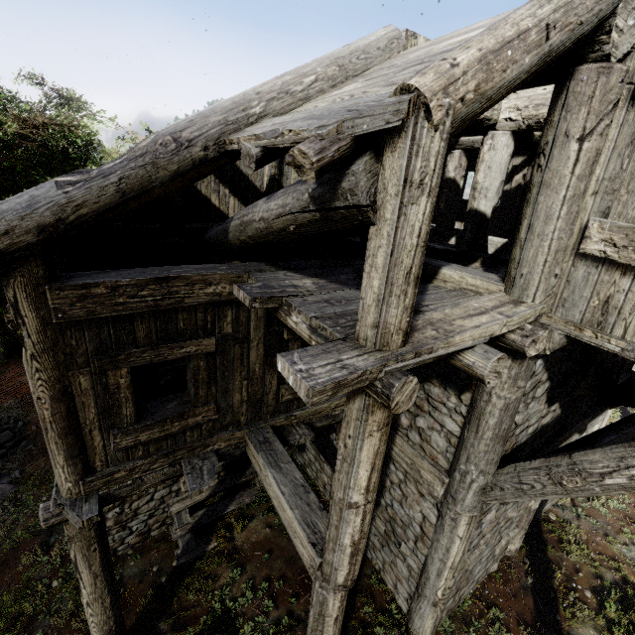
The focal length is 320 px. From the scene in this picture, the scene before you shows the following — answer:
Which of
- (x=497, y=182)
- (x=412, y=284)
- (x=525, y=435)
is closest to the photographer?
(x=412, y=284)

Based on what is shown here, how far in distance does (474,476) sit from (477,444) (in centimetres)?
51

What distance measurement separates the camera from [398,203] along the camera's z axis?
201cm

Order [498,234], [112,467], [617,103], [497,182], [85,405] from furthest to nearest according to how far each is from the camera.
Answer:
[498,234] → [497,182] → [112,467] → [85,405] → [617,103]

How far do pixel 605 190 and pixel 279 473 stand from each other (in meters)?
4.93

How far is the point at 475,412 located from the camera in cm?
412

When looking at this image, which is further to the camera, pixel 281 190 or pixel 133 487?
pixel 133 487

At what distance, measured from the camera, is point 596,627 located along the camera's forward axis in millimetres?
5758

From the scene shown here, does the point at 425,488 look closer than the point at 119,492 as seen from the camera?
No

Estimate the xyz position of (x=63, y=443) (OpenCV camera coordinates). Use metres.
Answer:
(-3.04, 1.51, 3.81)

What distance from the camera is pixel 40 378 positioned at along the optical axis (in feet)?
11.3

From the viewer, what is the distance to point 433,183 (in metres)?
1.97

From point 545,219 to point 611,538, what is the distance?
27.6 ft

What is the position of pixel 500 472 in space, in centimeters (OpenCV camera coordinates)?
(241, 205, 419)

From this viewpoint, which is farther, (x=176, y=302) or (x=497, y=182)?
(x=497, y=182)

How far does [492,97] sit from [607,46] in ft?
5.16

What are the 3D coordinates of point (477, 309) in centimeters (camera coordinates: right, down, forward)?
(161, -8, 319)

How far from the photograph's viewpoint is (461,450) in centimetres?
438

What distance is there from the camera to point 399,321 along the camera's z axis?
91.5 inches

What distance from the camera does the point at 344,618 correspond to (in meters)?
6.00

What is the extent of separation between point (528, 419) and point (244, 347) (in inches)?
166

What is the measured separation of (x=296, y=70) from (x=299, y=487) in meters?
5.25

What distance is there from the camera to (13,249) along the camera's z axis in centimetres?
285
